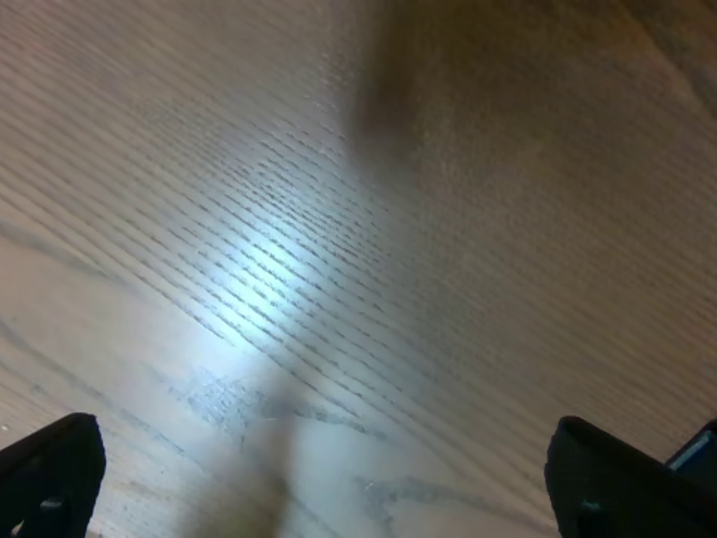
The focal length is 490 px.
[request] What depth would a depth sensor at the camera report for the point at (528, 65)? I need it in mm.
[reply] Around 177mm.
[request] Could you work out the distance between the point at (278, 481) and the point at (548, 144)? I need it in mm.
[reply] It comes to 203mm.
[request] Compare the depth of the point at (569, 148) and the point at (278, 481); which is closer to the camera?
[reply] The point at (569, 148) is the nearer one.
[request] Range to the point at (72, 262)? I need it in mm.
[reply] 213mm from the camera.
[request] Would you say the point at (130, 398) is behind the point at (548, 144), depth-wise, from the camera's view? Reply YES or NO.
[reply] YES
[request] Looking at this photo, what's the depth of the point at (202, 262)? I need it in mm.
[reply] I'd say 210mm.
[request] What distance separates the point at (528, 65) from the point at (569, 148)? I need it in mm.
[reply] About 34mm, straight-line.
